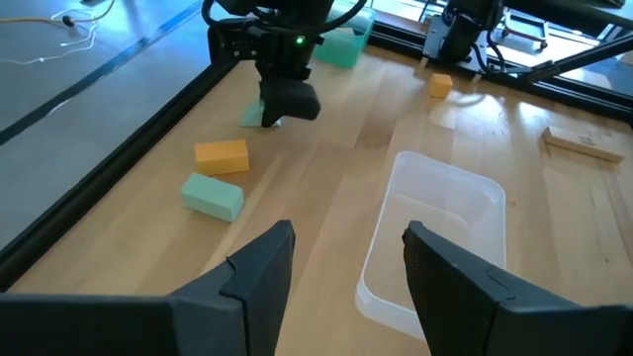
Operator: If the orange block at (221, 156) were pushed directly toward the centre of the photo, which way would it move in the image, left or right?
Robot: right
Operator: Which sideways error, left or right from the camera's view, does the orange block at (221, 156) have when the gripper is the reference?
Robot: left
